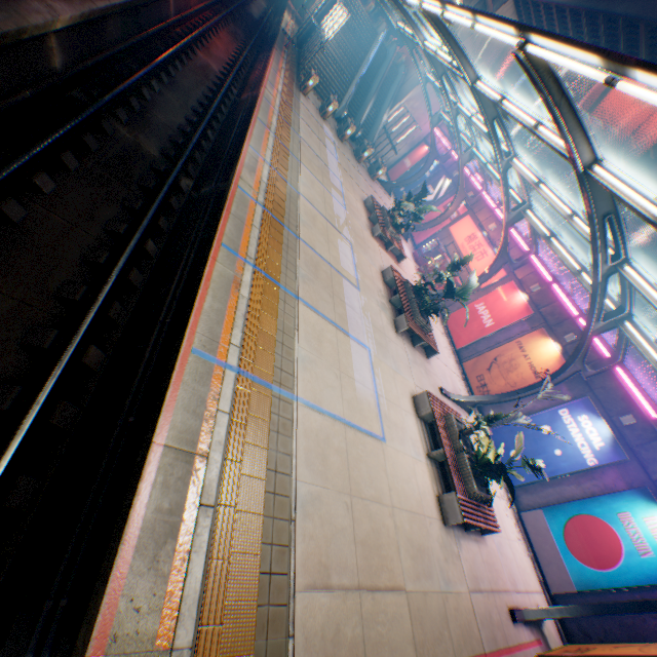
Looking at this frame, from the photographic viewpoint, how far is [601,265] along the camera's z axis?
9203 mm

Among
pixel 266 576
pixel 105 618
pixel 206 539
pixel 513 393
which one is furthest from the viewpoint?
pixel 513 393

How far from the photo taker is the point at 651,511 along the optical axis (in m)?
11.1

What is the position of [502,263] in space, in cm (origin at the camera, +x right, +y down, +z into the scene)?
(955, -358, 1803)

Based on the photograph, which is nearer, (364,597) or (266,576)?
(266,576)

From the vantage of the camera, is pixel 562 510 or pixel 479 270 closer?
pixel 562 510

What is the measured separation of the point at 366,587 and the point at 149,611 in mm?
3812

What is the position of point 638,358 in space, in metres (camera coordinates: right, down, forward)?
(12.60, 1.23, 13.38)

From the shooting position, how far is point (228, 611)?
399 cm

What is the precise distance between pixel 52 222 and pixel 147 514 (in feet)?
17.9

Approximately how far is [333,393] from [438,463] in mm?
5103

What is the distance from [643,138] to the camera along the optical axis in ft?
60.8

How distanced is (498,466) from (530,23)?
3537 cm

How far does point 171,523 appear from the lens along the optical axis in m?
4.00

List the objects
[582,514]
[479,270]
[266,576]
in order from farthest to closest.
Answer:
[479,270]
[582,514]
[266,576]

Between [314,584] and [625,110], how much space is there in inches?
1066

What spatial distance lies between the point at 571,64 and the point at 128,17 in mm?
12989

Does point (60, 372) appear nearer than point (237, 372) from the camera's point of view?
Yes

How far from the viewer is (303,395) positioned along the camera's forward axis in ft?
23.0

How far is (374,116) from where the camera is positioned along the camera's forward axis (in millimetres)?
31266

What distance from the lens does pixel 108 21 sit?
30.6 ft

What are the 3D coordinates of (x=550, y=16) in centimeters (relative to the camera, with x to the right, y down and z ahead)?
(1591, -2230, 2352)

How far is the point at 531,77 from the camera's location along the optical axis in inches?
228
